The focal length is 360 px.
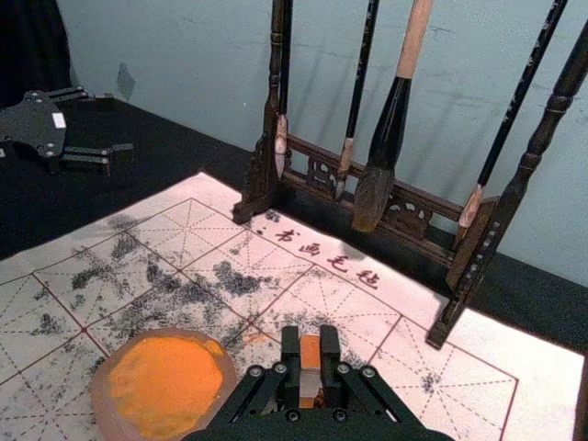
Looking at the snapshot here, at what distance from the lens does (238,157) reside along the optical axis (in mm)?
582

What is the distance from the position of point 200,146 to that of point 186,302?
1.123 feet

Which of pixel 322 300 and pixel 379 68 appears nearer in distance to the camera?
pixel 322 300

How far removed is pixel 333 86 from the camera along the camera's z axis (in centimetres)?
46.8

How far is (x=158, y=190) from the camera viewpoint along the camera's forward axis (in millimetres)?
489

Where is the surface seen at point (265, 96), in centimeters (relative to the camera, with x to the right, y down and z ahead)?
(-3.9, -18.5, 54.0)

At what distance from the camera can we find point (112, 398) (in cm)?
24.5

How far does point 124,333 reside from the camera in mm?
302

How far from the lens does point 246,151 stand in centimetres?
60.3

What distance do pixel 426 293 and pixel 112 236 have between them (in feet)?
1.129

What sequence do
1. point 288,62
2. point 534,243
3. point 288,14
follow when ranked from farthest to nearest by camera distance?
1. point 534,243
2. point 288,62
3. point 288,14

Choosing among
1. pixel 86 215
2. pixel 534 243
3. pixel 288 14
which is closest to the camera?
pixel 288 14

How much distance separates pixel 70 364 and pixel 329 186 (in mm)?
281

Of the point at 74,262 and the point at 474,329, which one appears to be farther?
the point at 74,262

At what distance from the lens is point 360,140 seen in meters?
0.475

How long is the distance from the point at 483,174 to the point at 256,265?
0.228 metres

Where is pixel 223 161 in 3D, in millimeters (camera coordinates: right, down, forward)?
(-107, -93, 568)

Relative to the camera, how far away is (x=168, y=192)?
0.486 m

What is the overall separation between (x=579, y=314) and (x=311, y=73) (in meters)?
0.404

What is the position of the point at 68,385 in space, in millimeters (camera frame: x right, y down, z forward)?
(-165, 122, 264)

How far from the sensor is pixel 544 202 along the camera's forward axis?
37.6 cm

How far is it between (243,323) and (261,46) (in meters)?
0.387

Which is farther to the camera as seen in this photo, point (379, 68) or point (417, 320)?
point (379, 68)
